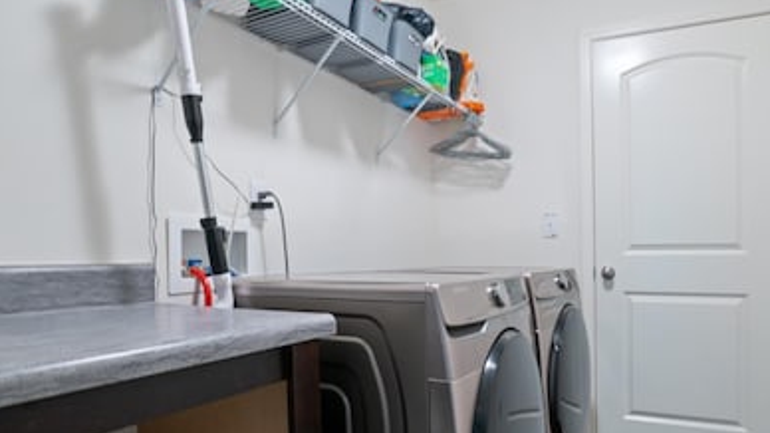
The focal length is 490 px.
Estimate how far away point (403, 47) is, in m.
1.750
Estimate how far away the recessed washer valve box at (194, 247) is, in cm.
120.4
